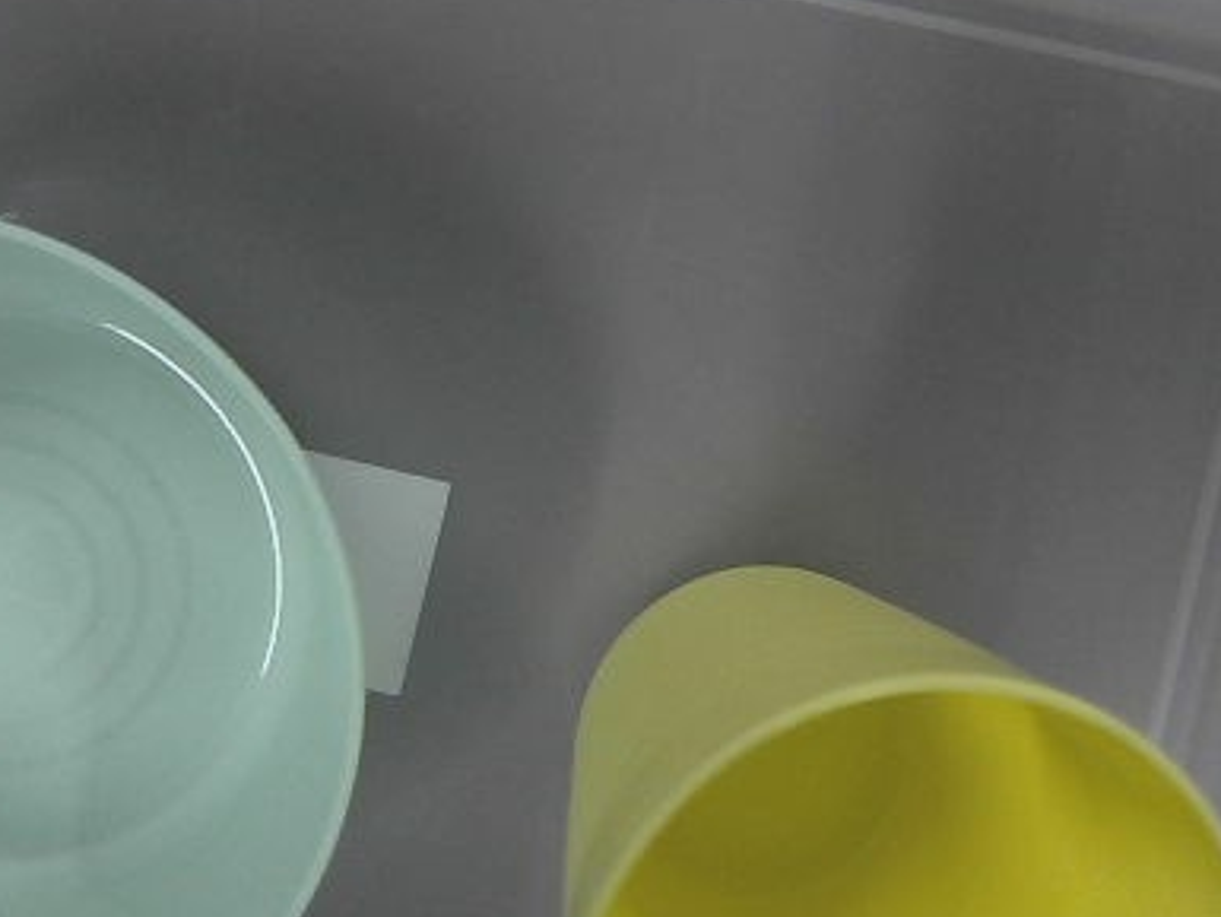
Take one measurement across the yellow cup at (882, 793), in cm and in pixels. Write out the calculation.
Actual size: about 7.9 cm
Opposite edges: (572, 793), (1197, 793)
Size in the image = 1197 - 572 = 625 px
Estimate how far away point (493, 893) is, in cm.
23.8
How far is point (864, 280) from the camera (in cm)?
23.5
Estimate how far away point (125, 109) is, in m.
0.223
